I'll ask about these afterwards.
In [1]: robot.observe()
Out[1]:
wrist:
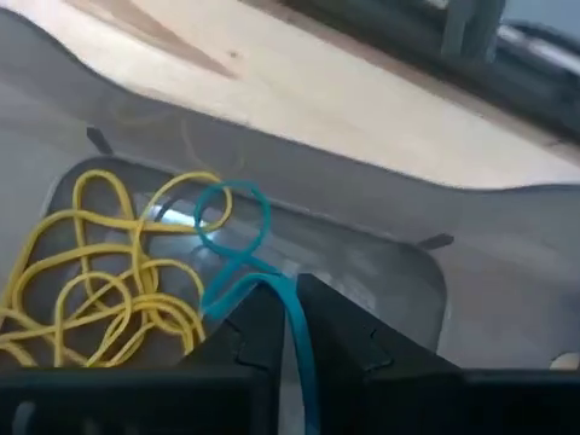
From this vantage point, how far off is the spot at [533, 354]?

18.1 centimeters

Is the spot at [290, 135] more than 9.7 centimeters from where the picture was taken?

Yes

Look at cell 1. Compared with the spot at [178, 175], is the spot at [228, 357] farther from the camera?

No

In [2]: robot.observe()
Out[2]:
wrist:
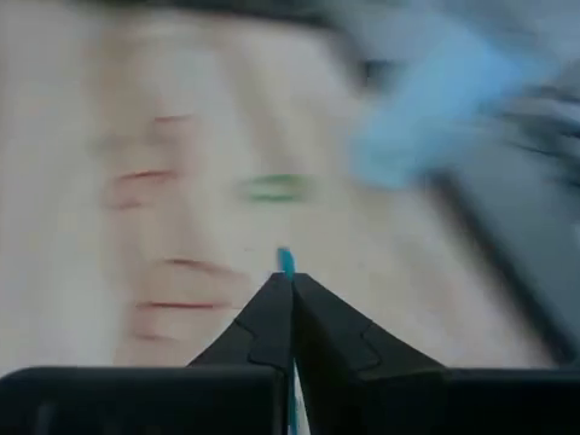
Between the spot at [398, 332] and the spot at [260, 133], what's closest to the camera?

The spot at [398, 332]

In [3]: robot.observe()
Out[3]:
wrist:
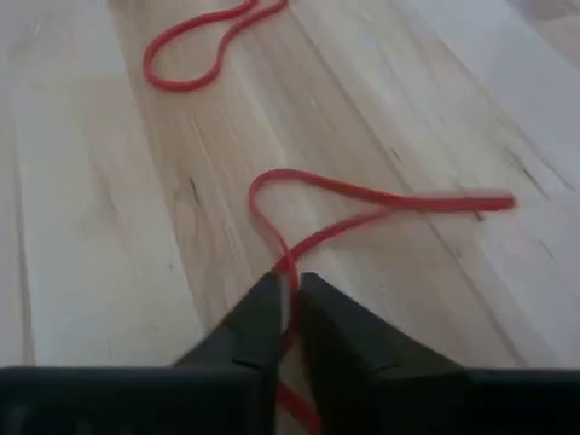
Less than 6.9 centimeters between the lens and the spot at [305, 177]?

No

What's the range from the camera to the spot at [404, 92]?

14.4 centimeters

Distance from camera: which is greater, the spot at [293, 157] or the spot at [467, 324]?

The spot at [293, 157]

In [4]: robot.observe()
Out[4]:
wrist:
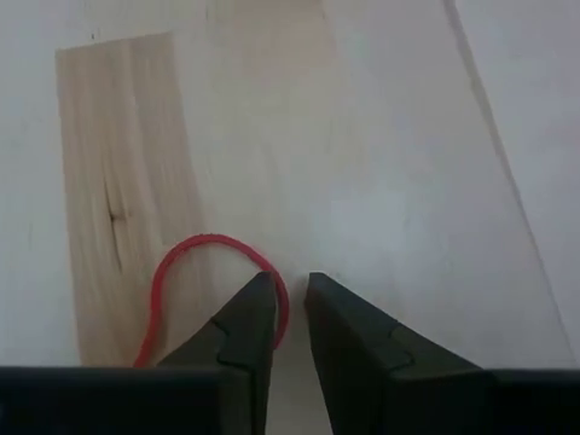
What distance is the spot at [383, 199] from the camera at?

10.3 centimeters

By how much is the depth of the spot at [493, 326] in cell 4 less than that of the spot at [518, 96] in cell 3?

4.7 centimeters

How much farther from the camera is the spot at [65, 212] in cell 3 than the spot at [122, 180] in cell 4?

2.2 centimeters

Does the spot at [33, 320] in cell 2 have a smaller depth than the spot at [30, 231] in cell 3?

No

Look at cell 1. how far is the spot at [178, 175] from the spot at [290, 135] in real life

5.5 centimeters

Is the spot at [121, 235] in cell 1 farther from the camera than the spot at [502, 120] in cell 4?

Yes

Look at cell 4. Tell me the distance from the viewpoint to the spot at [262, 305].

8.2 centimeters

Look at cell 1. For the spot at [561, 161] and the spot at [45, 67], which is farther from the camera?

The spot at [561, 161]

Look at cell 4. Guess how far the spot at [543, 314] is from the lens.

10.0 centimeters

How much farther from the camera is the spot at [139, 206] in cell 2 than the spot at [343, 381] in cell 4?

27.4 centimeters

